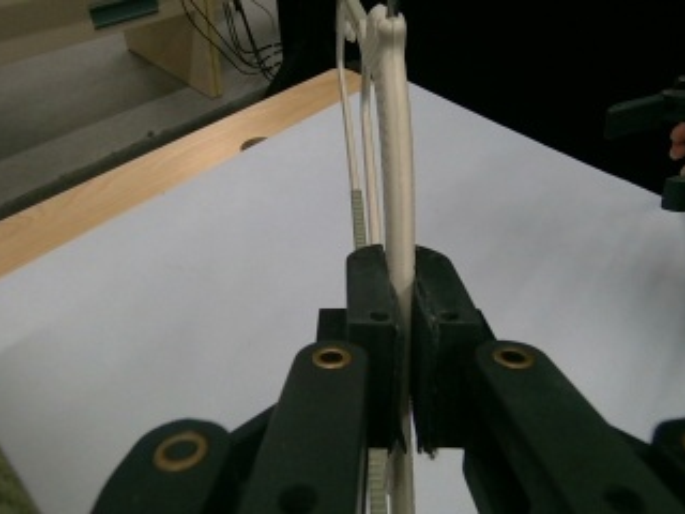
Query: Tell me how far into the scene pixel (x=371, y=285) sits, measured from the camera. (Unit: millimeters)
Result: About 91mm
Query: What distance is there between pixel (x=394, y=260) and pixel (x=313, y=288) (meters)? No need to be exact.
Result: About 0.32m
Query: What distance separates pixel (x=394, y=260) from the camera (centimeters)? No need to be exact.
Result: About 9cm
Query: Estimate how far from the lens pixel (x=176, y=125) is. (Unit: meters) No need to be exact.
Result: About 1.61m
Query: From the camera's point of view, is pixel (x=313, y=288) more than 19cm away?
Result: Yes
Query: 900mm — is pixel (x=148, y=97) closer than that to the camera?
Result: No
